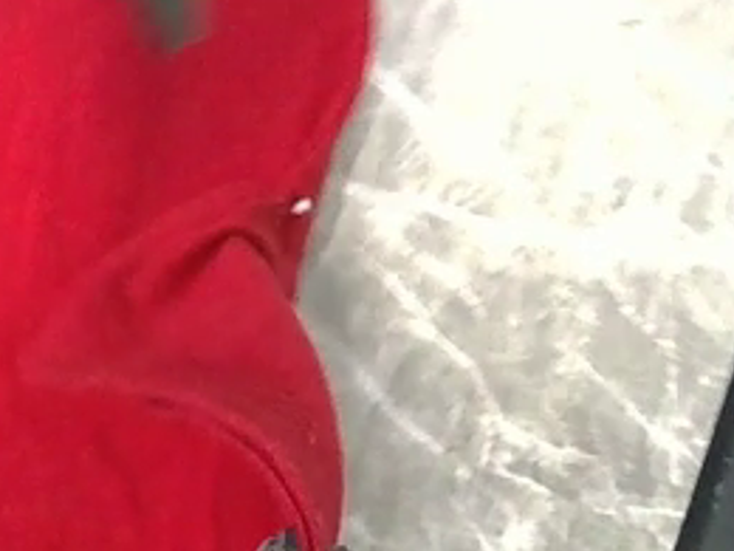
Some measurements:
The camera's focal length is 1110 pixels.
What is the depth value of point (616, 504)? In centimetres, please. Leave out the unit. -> 35.4
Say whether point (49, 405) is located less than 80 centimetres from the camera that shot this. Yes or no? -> Yes
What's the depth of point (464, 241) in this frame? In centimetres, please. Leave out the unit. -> 38.0
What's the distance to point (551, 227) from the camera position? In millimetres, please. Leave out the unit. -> 382
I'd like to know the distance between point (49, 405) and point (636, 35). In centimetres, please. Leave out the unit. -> 23.9
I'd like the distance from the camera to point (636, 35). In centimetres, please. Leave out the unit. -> 40.5
